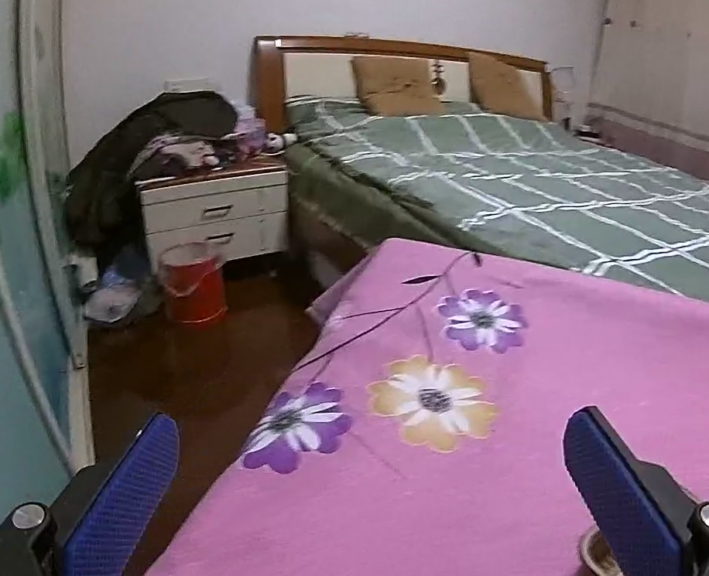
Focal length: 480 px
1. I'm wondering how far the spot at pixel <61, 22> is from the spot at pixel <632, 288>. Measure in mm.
2212mm
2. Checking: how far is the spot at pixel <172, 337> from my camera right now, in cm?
166.7cm
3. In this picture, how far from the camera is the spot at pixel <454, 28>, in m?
2.398m
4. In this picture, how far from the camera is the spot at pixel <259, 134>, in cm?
195.8cm
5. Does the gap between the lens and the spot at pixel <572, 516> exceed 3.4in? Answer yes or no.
yes
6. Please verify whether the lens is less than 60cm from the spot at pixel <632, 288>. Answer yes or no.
yes
